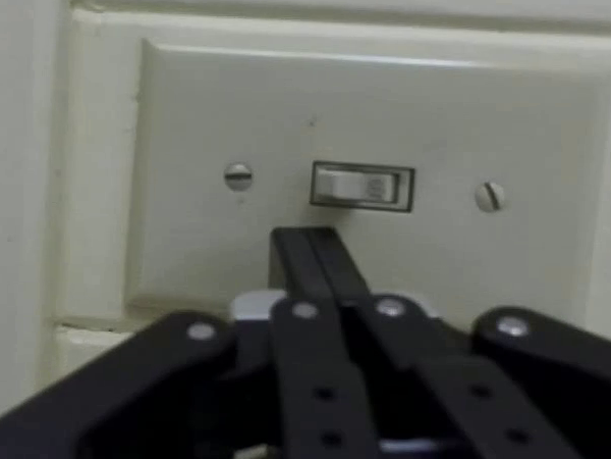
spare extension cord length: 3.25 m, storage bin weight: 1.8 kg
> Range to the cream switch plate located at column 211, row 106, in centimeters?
Roughly 17.8 centimeters
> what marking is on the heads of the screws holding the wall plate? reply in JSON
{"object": "wall plate screws", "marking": "single straight slot"}
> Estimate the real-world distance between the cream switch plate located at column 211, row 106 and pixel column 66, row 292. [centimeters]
Roughly 6.0 centimeters
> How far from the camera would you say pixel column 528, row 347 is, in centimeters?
Roughly 12.4 centimeters
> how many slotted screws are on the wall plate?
Two screws
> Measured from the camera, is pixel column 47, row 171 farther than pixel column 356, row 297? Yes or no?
Yes
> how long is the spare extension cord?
The spare extension cord is 3.25 m long.
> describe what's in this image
A black gripper with its fingers closed is positioned just below a small rocker switch on an off-white wall plate.
